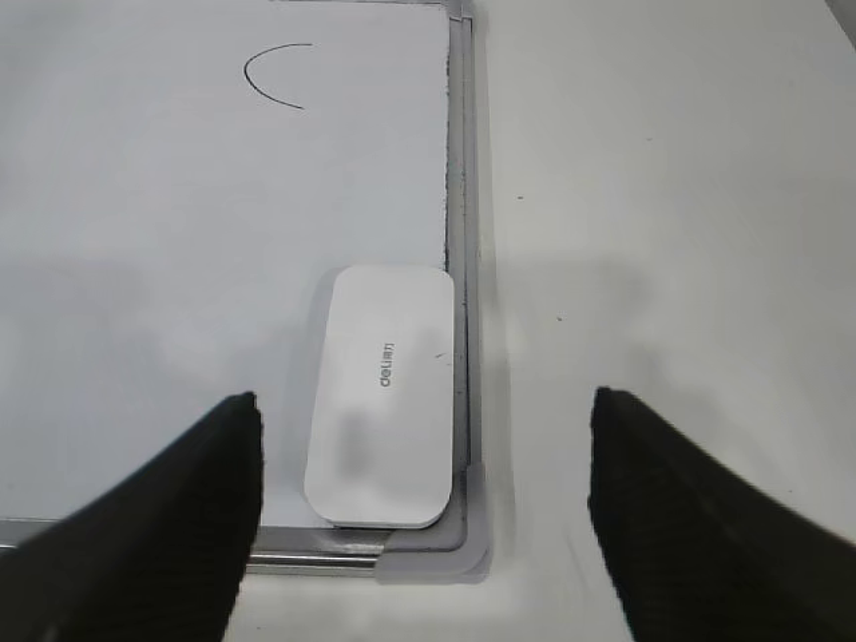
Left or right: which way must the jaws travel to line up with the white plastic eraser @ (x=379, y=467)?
left
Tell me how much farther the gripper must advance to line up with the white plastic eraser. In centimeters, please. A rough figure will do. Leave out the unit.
12
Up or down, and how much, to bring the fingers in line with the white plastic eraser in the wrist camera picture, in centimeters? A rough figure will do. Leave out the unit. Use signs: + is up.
-10
